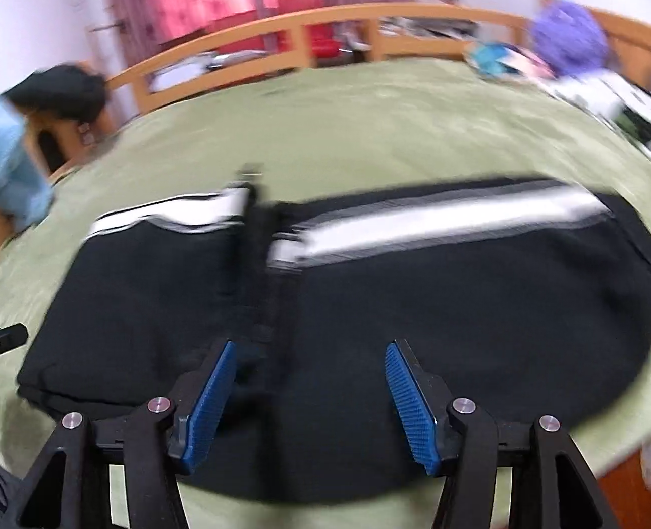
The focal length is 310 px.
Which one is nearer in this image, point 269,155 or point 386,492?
point 386,492

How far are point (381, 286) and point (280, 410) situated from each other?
0.12m

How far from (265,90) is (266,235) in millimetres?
836

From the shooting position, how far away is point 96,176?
0.68m

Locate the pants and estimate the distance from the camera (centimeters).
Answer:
(454,304), 20.6 centimeters

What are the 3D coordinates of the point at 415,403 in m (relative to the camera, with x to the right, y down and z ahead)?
(0.027, 0.040, 0.082)

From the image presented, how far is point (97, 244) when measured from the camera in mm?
266

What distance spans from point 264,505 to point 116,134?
1337mm

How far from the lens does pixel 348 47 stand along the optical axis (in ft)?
5.22

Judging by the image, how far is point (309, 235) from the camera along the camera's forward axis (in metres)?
0.28

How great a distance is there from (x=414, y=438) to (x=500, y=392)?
0.12 meters

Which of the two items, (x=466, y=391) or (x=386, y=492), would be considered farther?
(x=466, y=391)

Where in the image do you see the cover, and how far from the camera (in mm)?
(355, 135), 503 mm

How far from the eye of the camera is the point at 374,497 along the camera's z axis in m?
0.14

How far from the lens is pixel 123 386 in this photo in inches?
6.32

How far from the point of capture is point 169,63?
88.0 cm

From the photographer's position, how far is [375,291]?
226 millimetres

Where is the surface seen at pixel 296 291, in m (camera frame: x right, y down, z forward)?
(-0.022, 0.020, 0.234)

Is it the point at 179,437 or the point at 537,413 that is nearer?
the point at 179,437
